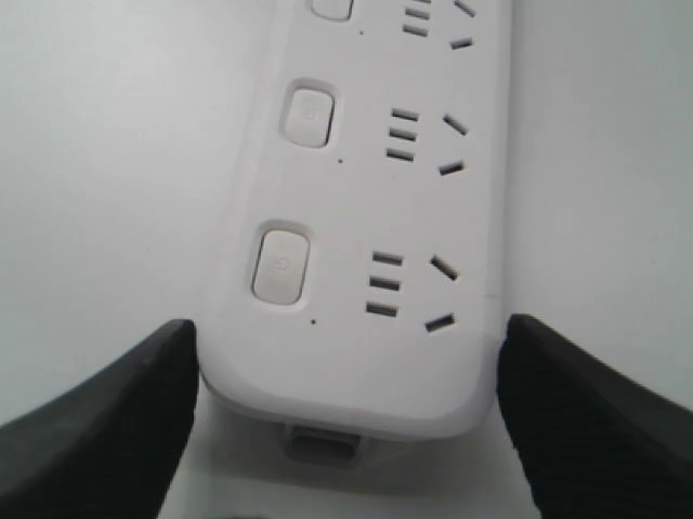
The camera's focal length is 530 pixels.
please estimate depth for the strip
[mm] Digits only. 132
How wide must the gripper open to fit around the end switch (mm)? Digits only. 11
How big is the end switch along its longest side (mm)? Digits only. 18
